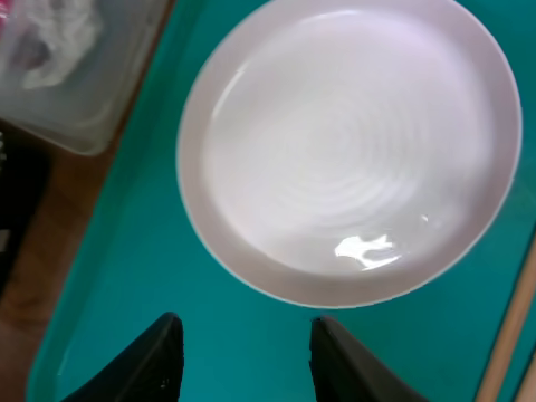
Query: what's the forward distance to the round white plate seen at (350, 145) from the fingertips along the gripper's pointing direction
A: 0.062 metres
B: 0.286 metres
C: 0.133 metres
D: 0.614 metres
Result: C
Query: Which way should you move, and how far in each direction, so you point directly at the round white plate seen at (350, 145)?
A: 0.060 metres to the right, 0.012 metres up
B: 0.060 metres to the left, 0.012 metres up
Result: A
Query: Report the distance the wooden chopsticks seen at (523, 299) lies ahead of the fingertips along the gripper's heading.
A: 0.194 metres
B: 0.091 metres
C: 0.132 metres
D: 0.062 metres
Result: D
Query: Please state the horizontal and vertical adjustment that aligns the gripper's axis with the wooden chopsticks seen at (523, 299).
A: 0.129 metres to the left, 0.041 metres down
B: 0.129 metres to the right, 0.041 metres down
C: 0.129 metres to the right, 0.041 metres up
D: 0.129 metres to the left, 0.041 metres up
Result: B
